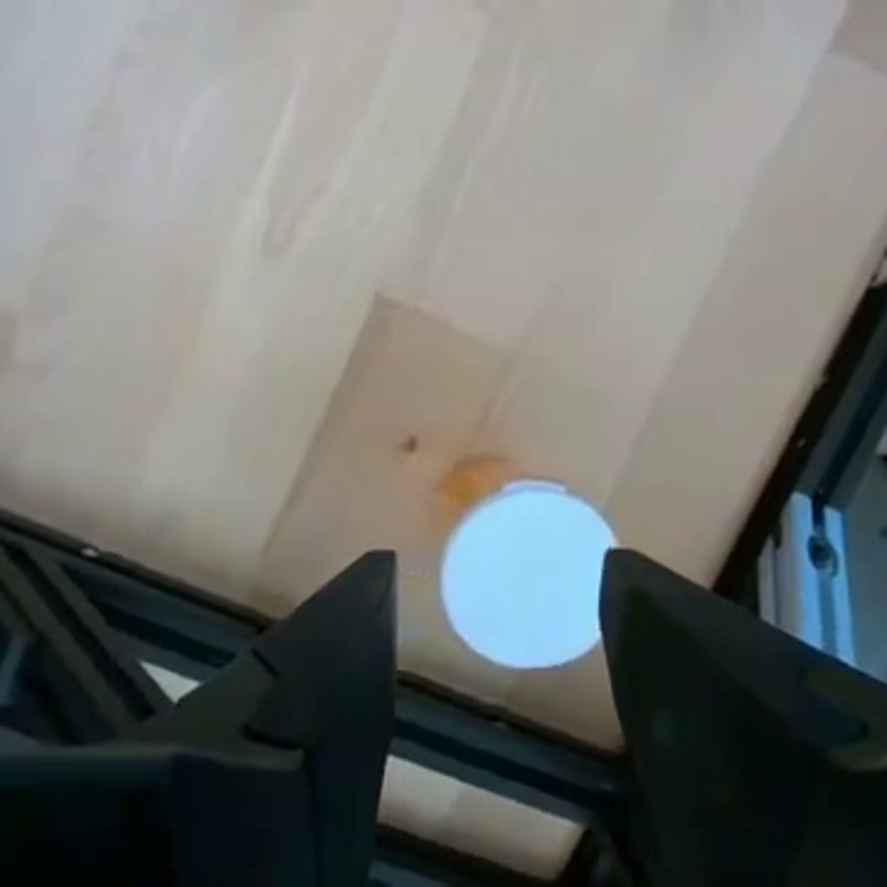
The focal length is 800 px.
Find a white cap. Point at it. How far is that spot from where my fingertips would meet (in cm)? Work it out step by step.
Where the fingertips would meet: at (494, 590), depth: about 11.0 cm
White cap: at (530, 540), depth: about 19.5 cm
Ahead = object depth - fingertip depth = 19.5 - 11.0 = 8.5 cm
Right of the fingertips: about 1.7 cm
Down from the fingertips: about 0.3 cm
Distance = sqrt(ahead^2 + right^2 + down^2) = sqrt(8.5^2 + 1.7^2 + 0.3^2) = 8.7 cm
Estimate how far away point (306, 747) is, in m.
0.061
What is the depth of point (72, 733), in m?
0.184
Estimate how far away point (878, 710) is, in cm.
6.4
